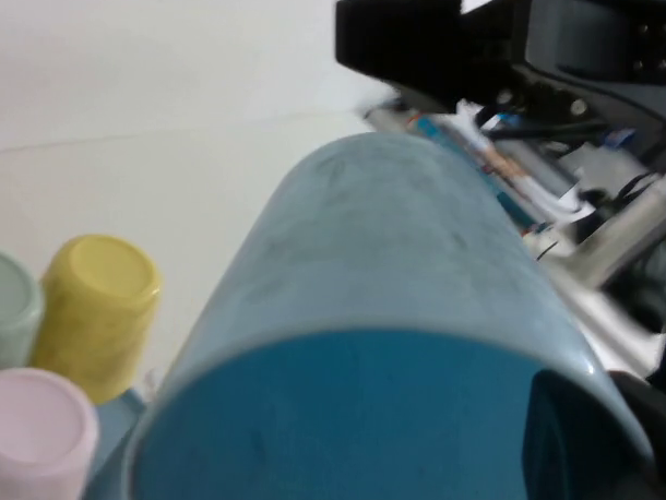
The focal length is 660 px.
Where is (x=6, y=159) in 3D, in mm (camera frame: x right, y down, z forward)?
(-306, -84, 620)

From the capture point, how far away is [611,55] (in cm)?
22.4

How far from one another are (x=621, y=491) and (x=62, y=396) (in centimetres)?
26.8

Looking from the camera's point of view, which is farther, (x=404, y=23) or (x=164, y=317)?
(x=164, y=317)

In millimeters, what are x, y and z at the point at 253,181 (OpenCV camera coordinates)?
(-99, -85, 821)

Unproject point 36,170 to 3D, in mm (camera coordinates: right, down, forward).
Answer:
(-283, -76, 633)

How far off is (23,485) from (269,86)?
643 mm

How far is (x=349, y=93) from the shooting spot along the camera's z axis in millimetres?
1002

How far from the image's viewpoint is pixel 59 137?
0.64 meters

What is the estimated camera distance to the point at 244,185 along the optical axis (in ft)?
2.64

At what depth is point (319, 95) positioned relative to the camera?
94.5 cm

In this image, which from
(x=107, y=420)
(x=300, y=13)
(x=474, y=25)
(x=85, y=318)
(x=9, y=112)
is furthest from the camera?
(x=300, y=13)

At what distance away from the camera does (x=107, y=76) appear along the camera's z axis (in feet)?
2.05

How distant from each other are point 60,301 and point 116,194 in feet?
1.16

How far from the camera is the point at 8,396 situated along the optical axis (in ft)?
0.93

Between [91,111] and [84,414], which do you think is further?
[91,111]

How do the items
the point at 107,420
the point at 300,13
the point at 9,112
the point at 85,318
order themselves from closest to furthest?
1. the point at 85,318
2. the point at 107,420
3. the point at 9,112
4. the point at 300,13

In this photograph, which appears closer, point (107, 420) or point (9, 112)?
point (107, 420)

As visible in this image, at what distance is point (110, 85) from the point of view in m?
0.64

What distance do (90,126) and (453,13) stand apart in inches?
19.06

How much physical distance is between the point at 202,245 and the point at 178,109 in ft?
0.54

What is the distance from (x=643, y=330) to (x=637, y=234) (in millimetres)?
161

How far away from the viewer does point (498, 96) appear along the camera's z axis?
285mm
